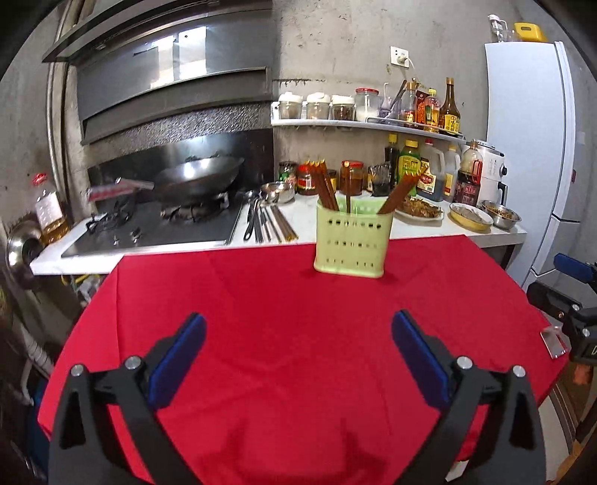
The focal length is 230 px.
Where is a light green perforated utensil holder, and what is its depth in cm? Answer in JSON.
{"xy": [351, 241], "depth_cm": 41.0}
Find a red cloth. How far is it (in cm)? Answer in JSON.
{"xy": [299, 388], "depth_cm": 25.1}
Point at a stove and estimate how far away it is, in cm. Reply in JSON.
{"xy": [212, 218], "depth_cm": 67.0}
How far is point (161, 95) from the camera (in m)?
0.613
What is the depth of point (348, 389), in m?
0.246
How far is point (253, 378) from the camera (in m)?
0.262
